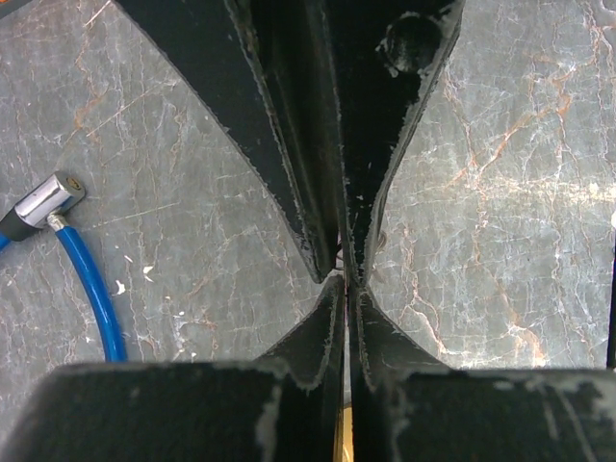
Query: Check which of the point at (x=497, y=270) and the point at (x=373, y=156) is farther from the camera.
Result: point at (x=497, y=270)
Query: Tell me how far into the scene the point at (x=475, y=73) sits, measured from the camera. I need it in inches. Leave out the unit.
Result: 11.2
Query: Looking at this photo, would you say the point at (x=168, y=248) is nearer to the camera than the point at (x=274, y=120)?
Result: no
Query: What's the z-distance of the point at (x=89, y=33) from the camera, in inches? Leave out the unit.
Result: 13.7
